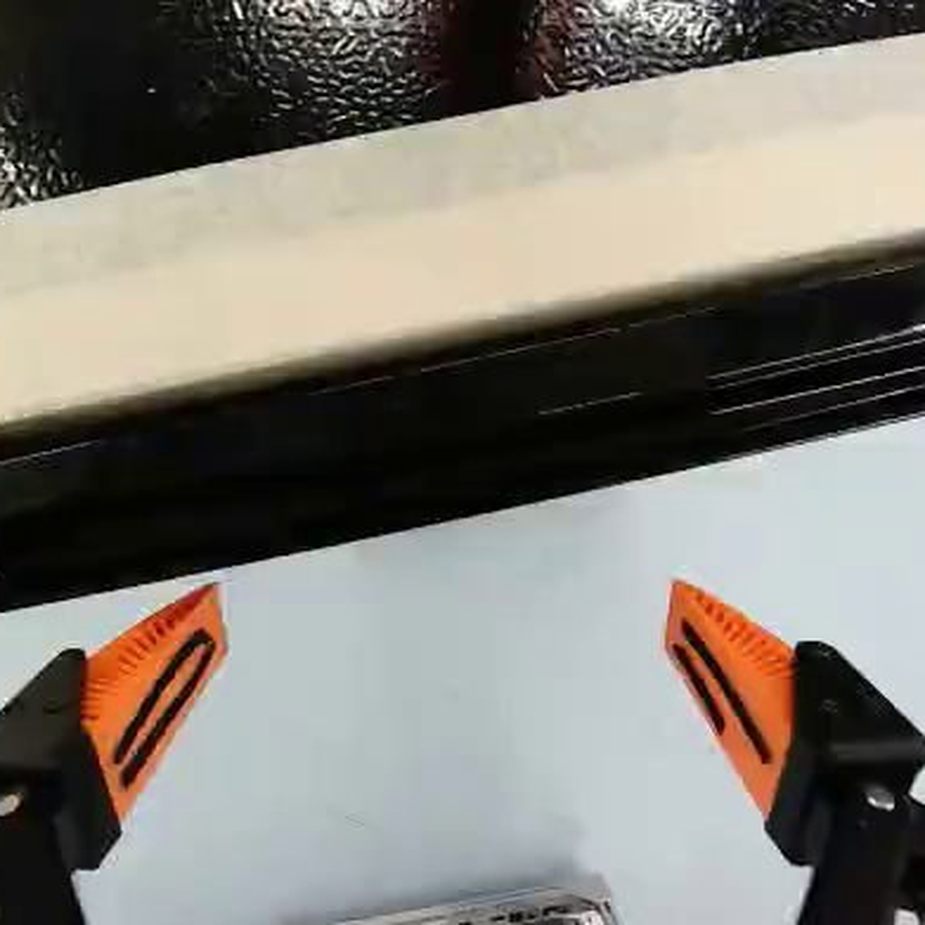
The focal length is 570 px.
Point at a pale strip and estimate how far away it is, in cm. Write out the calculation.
Pixel: (261, 268)
Endpoints: (446, 123), (489, 329)
Apparent size = √((489 − 446)² + (329 − 123)²) = 210 px
True size ≈ 5.0 cm
Distance from the camera = focal length × true size ÷ apparent size = 570 × 5.0 ÷ 210 = 13.6 cm
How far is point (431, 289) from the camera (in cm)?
12.8
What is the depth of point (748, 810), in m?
0.87
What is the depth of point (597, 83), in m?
0.14
